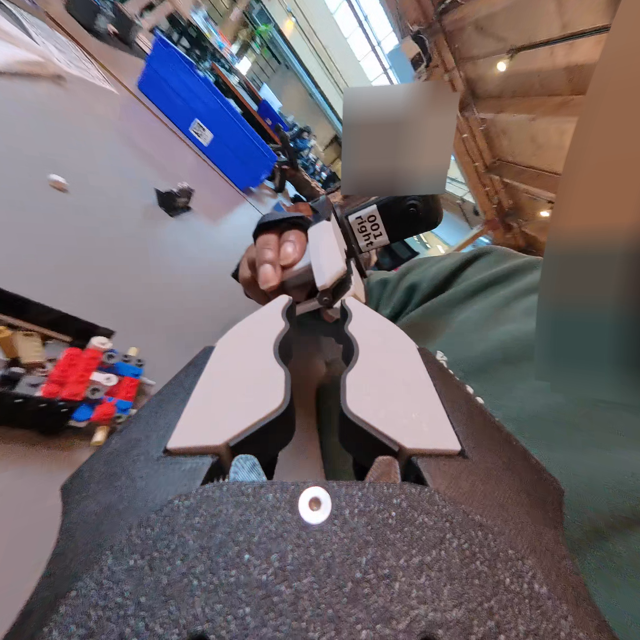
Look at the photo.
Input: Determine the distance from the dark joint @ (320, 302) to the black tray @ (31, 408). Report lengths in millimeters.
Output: 141 mm
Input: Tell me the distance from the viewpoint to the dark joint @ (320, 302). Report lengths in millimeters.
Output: 146 mm
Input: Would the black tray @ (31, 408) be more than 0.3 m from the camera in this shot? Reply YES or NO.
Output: NO
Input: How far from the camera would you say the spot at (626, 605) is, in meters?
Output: 0.153 m
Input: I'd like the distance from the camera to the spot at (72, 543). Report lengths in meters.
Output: 0.047 m
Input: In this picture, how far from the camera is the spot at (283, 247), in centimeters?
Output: 17.8 cm
